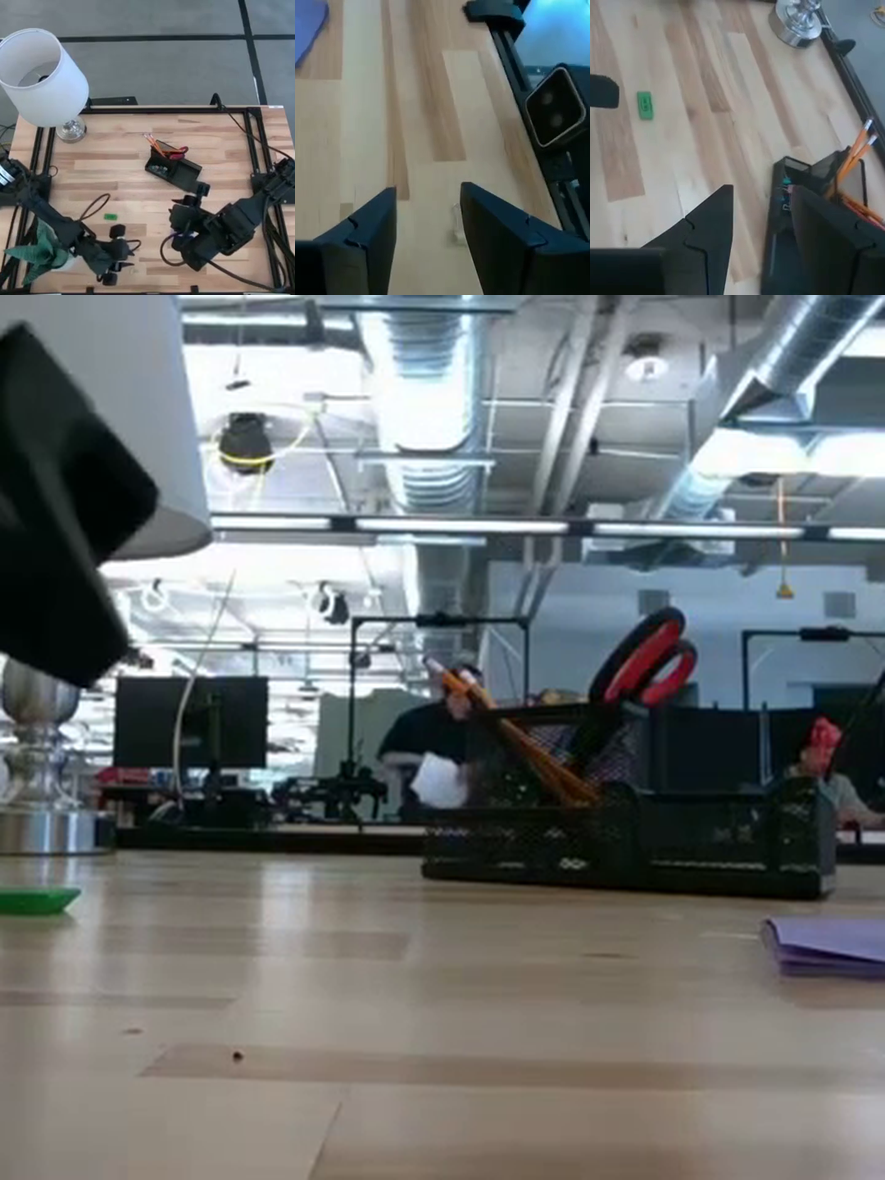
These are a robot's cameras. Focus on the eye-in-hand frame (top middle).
Q1. What's the depth of the spot at pixel (469, 139) in this frame?
(A) 20.0cm (B) 13.2cm
A1. (A)

Q2. Give me the range from the camera to the spot at pixel (488, 174).
(A) 28.9cm (B) 18.9cm
A2. (B)

Q3. whats closer to the camera the spot at pixel (527, 19) or the spot at pixel (397, 153)
(A) the spot at pixel (527, 19) (B) the spot at pixel (397, 153)
A3. (B)

Q4. Ranking the spot at pixel (336, 62) and the spot at pixel (356, 180) by distance from the camera, which comes out farther?
(A) the spot at pixel (356, 180) (B) the spot at pixel (336, 62)
A4. (B)

Q5. Could you estimate how far the spot at pixel (472, 138) is from the camera?
(A) 20.1cm (B) 13.6cm
A5. (A)

Q6. So how far is the spot at pixel (469, 139) from the spot at pixel (397, 153)?
(A) 0.7cm (B) 5.5cm (C) 1.3cm (D) 2.7cm
A6. (B)

